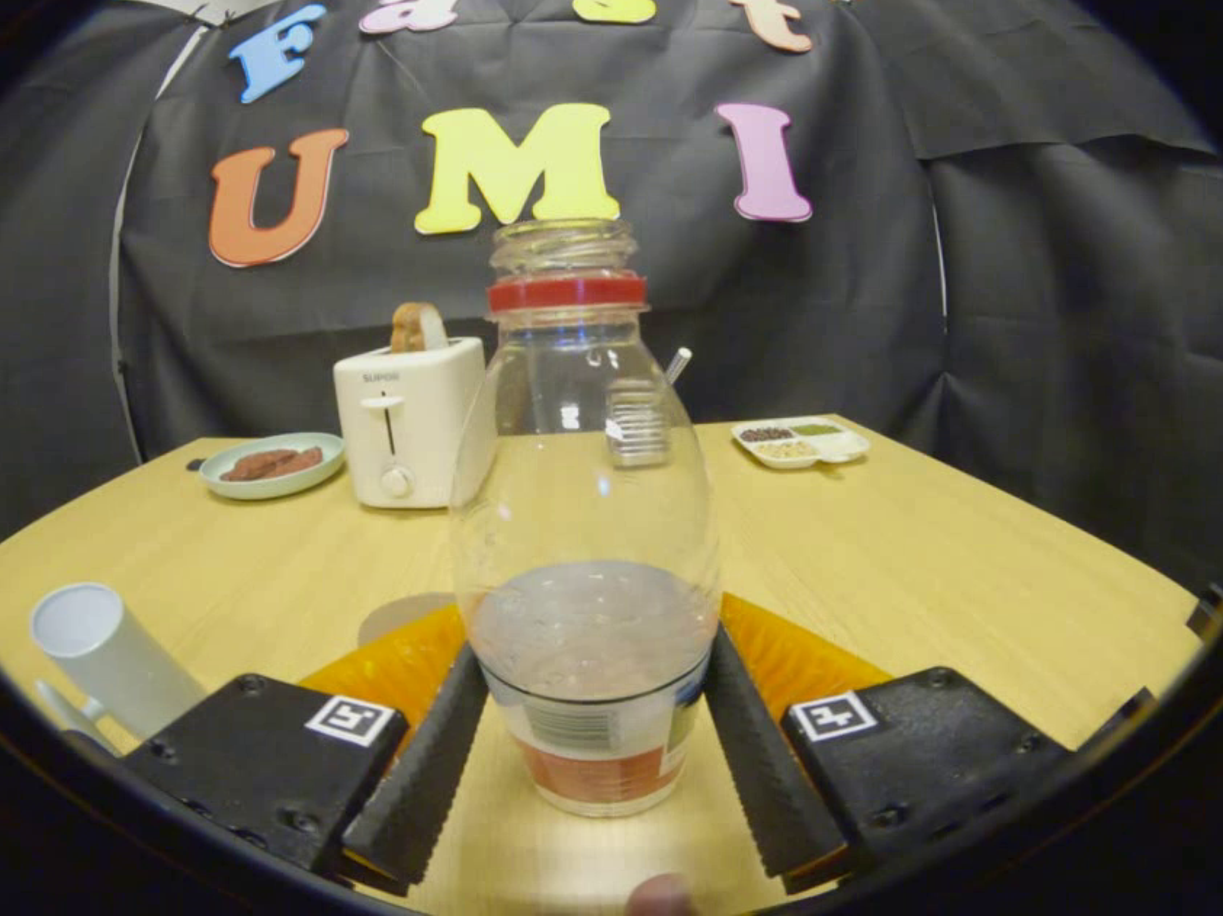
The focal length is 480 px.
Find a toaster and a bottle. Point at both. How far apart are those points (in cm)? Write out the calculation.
Toaster: at (407, 391), depth ~ 41.4 cm
Bottle: at (581, 511), depth ~ 9.2 cm
Offset across the image ~ 17.3 cm
Depth offset = 41.4 - 9.2 = 32.2 cm
Distance = sqrt(offset across the image**2 + depth offset**2) = sqrt(17.3**2 + 32.2**2) = 36.6 cm
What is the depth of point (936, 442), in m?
0.847
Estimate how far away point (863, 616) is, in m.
0.255
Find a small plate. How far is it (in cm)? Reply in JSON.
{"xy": [238, 489], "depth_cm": 42.3}
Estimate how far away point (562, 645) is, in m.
0.091
